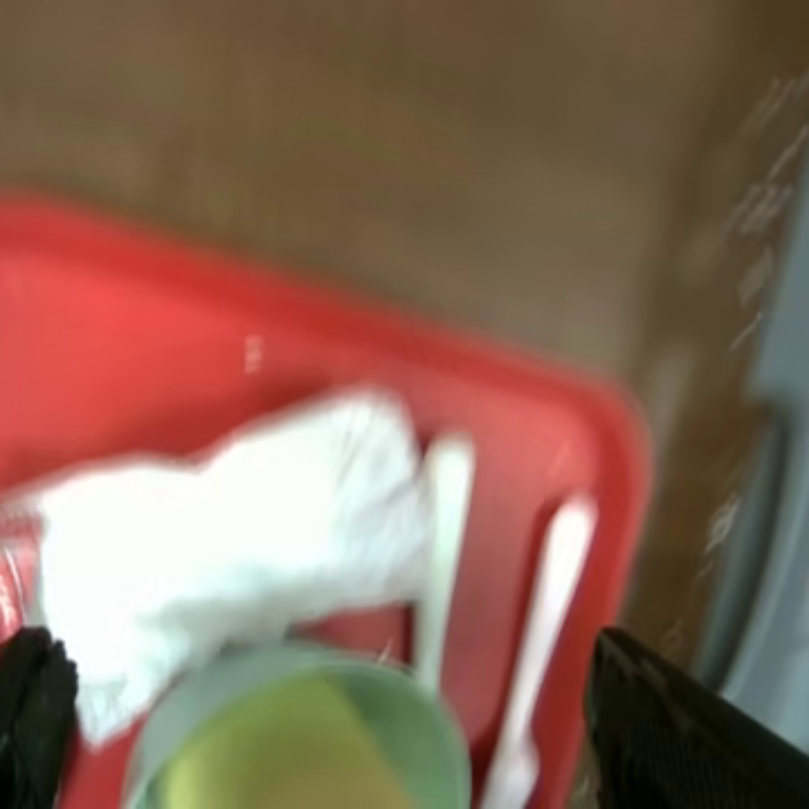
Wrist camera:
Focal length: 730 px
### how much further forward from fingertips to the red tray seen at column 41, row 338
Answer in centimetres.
13.9 centimetres forward.

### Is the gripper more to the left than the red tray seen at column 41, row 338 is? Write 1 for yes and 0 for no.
0

